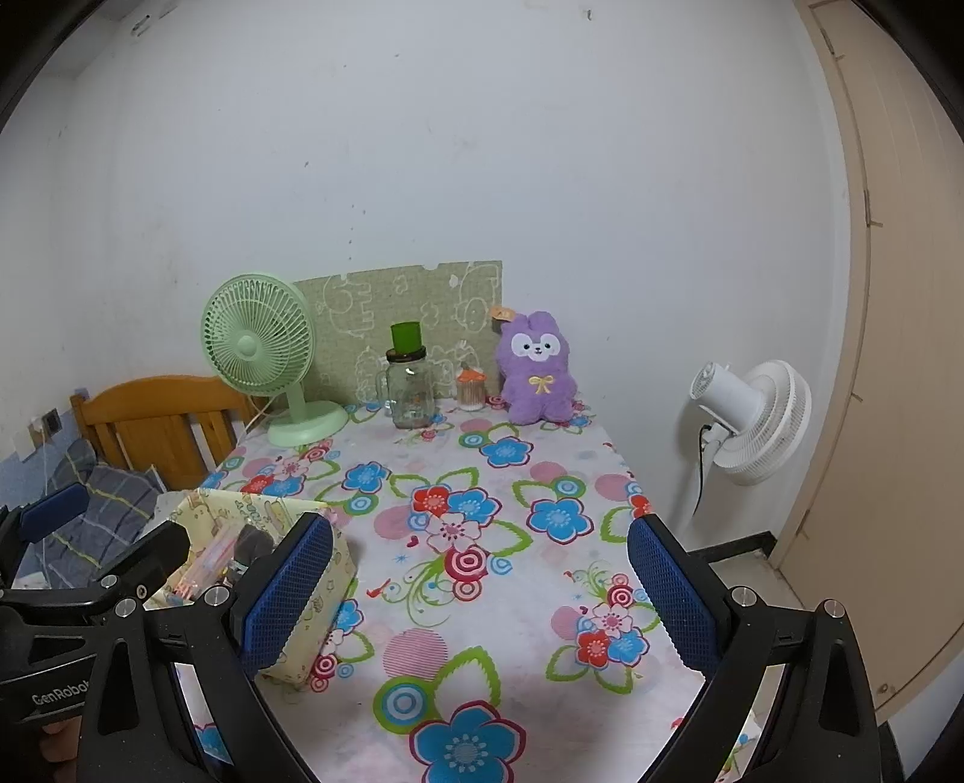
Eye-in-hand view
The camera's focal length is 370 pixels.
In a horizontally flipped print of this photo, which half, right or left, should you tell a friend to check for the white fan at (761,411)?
left
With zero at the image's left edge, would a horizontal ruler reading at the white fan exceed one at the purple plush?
yes
